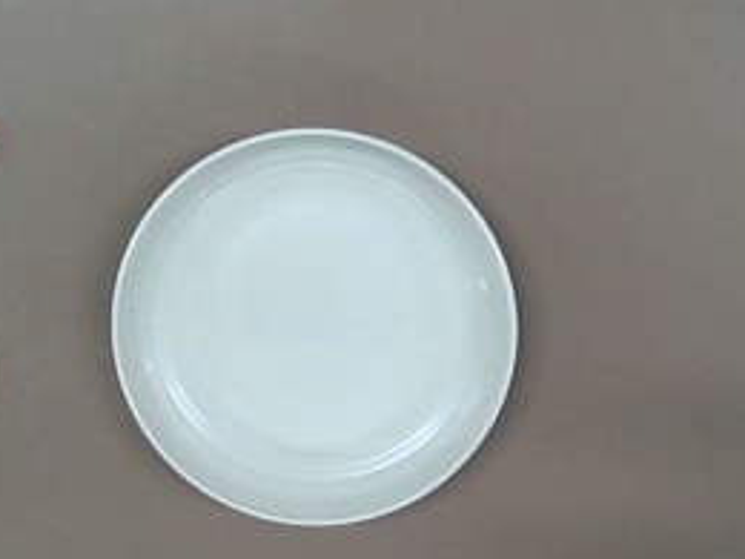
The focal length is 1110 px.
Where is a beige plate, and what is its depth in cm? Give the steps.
Location: (310, 322)
Opposite edges: (110, 328), (520, 328)
Size in pixels = 520 - 110 = 410 px
Actual size ~ 20.1 cm
Depth = focal length * actual size / size in pixels = 1110 * 20.1 / 410 = 54.4 cm
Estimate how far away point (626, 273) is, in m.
0.564
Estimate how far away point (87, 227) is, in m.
0.560
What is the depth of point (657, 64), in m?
0.543
